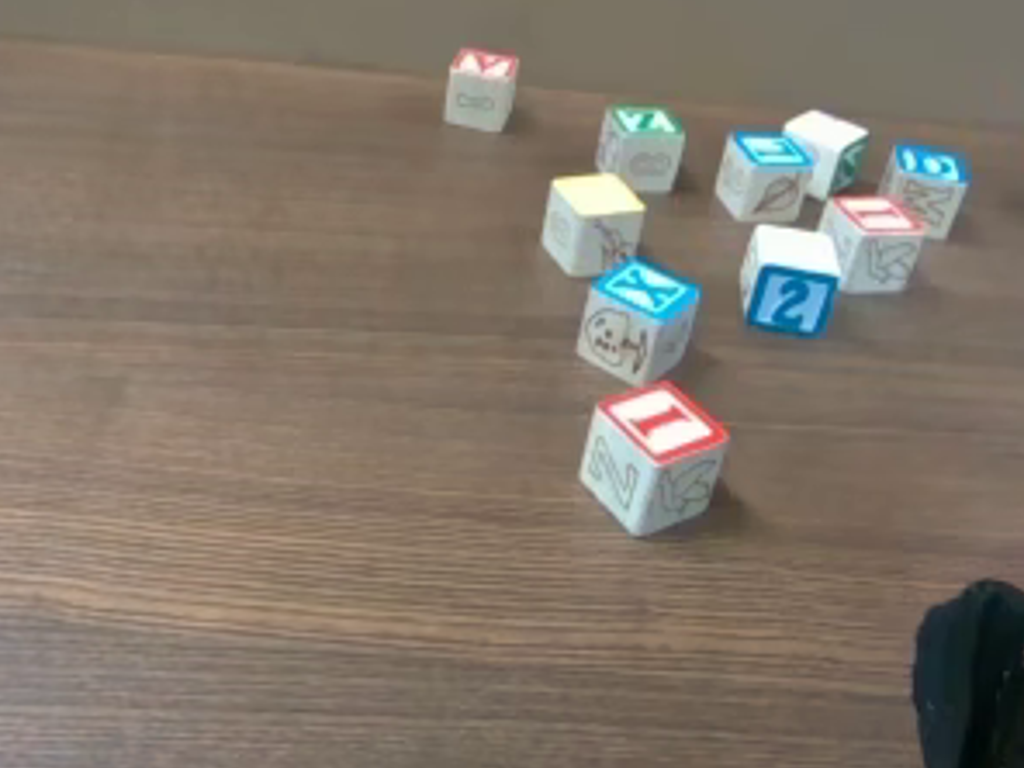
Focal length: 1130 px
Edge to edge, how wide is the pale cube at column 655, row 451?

Approximately 46 mm.

